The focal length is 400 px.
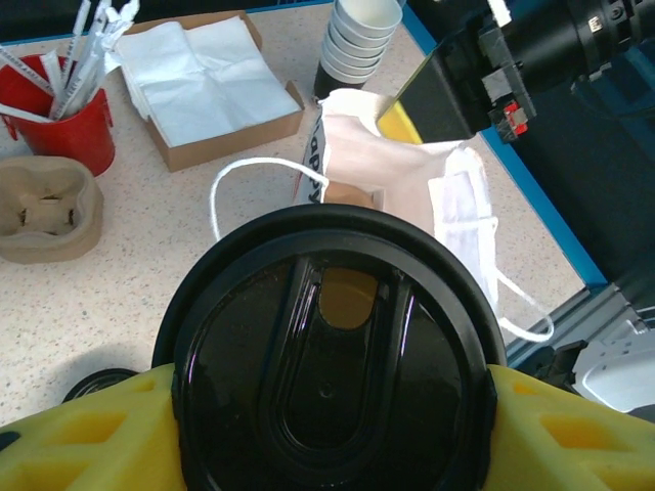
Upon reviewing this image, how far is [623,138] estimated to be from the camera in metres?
0.619

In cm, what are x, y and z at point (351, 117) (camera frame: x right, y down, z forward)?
(1.8, -9.5, 29.7)

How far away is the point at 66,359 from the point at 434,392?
1.548ft

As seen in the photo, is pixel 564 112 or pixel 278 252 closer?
pixel 278 252

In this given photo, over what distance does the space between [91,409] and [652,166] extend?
769mm

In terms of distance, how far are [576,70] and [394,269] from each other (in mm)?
221

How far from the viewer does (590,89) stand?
24.89 inches

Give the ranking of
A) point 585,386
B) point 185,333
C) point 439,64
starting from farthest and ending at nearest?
point 585,386
point 439,64
point 185,333

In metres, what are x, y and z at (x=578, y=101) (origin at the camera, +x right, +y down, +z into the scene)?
(0.416, -0.237, 0.652)

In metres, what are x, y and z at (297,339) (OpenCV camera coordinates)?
(-0.007, 0.021, 0.088)

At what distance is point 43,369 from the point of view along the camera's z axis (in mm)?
421

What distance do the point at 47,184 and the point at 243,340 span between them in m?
0.461

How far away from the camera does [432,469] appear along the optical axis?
83mm

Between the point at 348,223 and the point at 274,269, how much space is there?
20 mm

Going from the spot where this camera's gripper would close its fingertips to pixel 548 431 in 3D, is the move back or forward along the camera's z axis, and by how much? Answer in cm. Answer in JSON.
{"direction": "back", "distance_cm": 2.9}

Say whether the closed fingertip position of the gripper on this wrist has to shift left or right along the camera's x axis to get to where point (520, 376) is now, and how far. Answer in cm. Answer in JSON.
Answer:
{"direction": "right", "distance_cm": 3.9}

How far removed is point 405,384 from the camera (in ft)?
0.284

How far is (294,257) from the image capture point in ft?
0.290

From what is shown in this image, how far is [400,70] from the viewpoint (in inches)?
30.02

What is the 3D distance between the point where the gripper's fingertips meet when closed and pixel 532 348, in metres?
0.616

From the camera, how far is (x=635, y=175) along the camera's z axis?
2.049ft

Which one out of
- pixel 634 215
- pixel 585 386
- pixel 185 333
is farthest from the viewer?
pixel 634 215

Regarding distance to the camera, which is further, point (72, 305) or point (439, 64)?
point (72, 305)

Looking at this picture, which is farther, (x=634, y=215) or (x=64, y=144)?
(x=634, y=215)

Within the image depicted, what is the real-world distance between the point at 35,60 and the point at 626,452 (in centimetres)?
57.3

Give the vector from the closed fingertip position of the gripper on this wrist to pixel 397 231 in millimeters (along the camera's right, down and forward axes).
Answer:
(15, -37, 0)

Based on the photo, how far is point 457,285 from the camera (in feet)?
0.305
